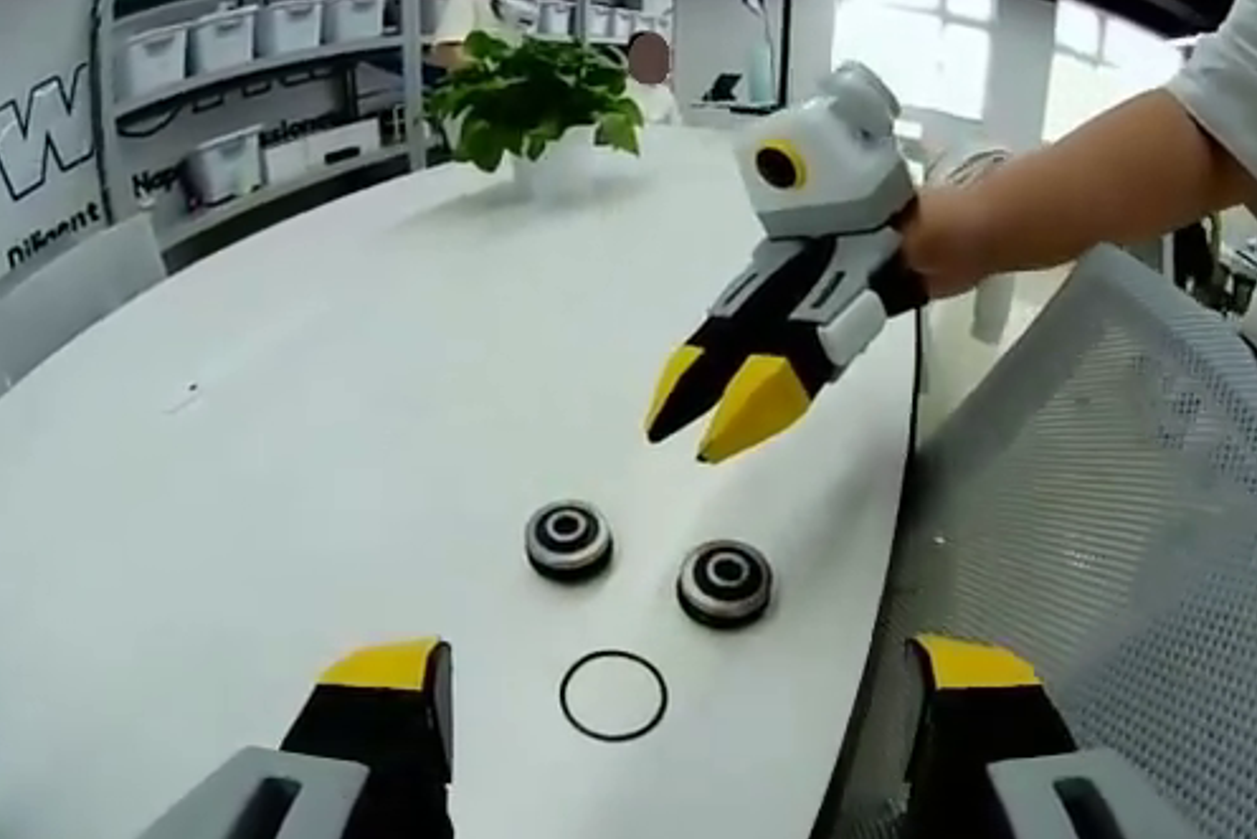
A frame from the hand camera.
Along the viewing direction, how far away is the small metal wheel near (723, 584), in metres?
0.229
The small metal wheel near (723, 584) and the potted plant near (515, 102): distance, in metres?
0.774
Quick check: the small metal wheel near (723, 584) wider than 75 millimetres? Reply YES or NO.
NO.
